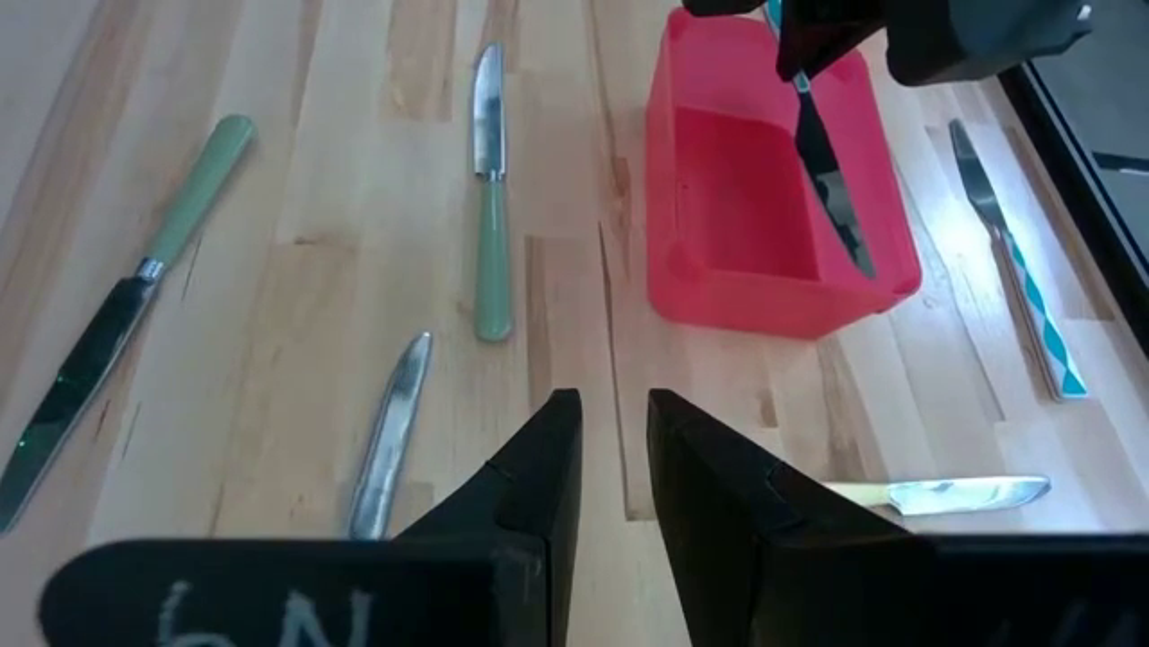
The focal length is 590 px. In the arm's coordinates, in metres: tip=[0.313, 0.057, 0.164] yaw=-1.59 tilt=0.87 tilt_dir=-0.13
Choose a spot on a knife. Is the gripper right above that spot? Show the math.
Knife: at (1060, 369)
Where the gripper would land: (544, 546)
Offset right in the image: about 0.306 m
Offset up in the image: about 0.106 m
Image right, in the arm's axes = (cos(yaw), sin(yaw)) = (cos(-1.59), sin(-1.59)) = (-0.019, -1.000)
Image up, in the arm's axes = (-sin(yaw), cos(yaw)) = (1.000, -0.019)
Move = offset right * image right + offset up * image up = 0.306 * (-0.019, -1.000) + 0.106 * (1.000, -0.019) = (0.100, -0.308) m
New position = tip + move = (0.313, 0.057) + (0.100, -0.308) = (0.413, -0.251) m
Length of the move = sqrt(0.100^2 + (-0.308)^2) = 0.324 m
Lined up (within 0.02 m)? 0.324 >= 0.02, so no
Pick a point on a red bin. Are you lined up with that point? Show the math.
Red bin: at (731, 153)
Where the gripper would land: (544, 546)
Offset right in the image: about 0.118 m
Offset up in the image: about 0.248 m
Image right, in the arm's axes = (cos(yaw), sin(yaw)) = (cos(-1.59), sin(-1.59)) = (-0.019, -1.000)
Image up, in the arm's axes = (-sin(yaw), cos(yaw)) = (1.000, -0.019)
Move = offset right * image right + offset up * image up = 0.118 * (-0.019, -1.000) + 0.248 * (1.000, -0.019) = (0.246, -0.123) m
New position = tip + move = (0.313, 0.057) + (0.246, -0.123) = (0.559, -0.066) m
Length of the move = sqrt(0.246^2 + (-0.123)^2) = 0.275 m
Lined up (within 0.02 m)? 0.275 >= 0.02, so no
